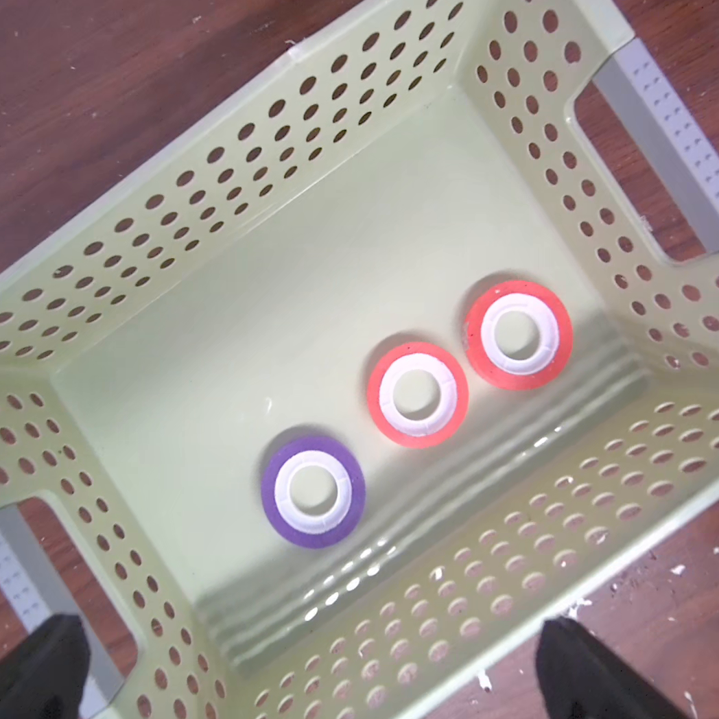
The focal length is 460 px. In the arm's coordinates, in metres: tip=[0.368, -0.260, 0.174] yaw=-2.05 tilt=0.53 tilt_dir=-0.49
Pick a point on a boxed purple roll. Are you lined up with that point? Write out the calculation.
Boxed purple roll: at (312, 492)
Going straight down, the gripper lands at: (314, 484)
Offset right in the image: about -0.001 m
Offset up in the image: about -0.005 m
Image right, in the arm's axes = (cos(yaw), sin(yaw)) = (cos(-2.05), sin(-2.05)) = (-0.461, -0.887)
Image up, in the arm's axes = (-sin(yaw), cos(yaw)) = (0.887, -0.461)
Move = offset right * image right + offset up * image up = -0.001 * (-0.461, -0.887) + (-0.005) * (0.887, -0.461) = (-0.004, 0.003) m
Target = tip + move = (0.368, -0.260) + (-0.004, 0.003) = (0.364, -0.257) m
Distance to move = sqrt((-0.004)^2 + 0.003^2) = 0.005 m
Lined up (within 0.02 m)? 0.005 < 0.02, so yes
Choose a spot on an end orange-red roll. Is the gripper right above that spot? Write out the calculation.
End orange-red roll: at (518, 335)
Going straight down, the gripper lands at: (314, 484)
Offset right in the image: about 0.111 m
Offset up in the image: about 0.073 m
Image right, in the arm's axes = (cos(yaw), sin(yaw)) = (cos(-2.05), sin(-2.05)) = (-0.461, -0.887)
Image up, in the arm's axes = (-sin(yaw), cos(yaw)) = (0.887, -0.461)
Move = offset right * image right + offset up * image up = 0.111 * (-0.461, -0.887) + 0.073 * (0.887, -0.461) = (0.014, -0.132) m
Target = tip + move = (0.368, -0.260) + (0.014, -0.132) = (0.382, -0.392) m
Distance to move = sqrt(0.014^2 + (-0.132)^2) = 0.133 m
Lined up (within 0.02 m)? 0.133 >= 0.02, so no
